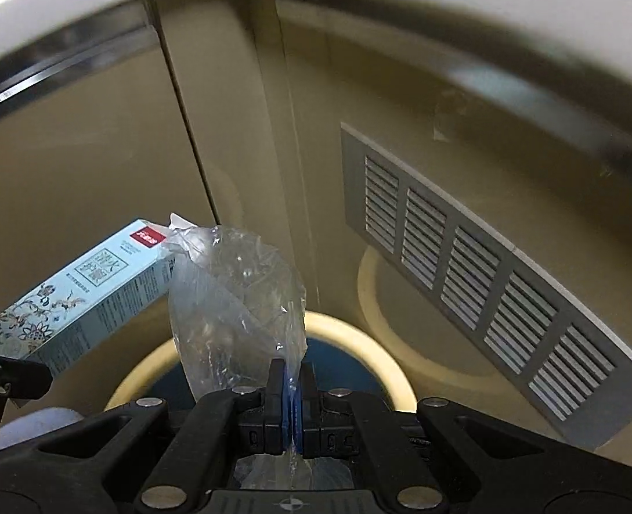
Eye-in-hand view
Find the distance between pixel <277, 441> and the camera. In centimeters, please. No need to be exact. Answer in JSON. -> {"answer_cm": 9}
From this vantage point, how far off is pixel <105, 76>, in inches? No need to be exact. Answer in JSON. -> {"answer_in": 11}
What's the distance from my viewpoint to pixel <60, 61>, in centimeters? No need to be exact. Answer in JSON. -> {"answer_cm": 24}
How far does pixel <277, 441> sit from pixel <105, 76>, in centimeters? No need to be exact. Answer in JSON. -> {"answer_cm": 29}
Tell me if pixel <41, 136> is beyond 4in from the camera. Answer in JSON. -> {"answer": true}
